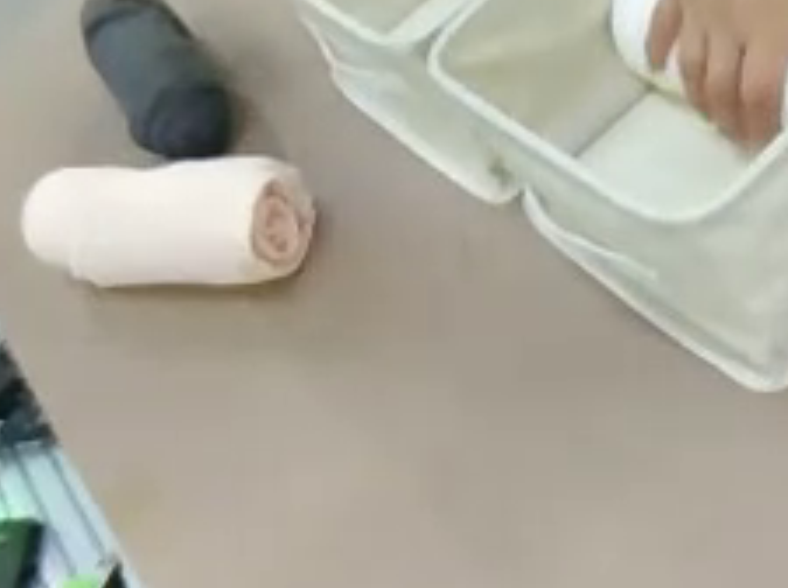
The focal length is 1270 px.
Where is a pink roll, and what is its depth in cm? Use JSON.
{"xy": [194, 222], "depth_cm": 78.3}
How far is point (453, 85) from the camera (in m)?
0.642
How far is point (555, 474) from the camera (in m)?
0.650
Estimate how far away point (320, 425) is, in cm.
73.7
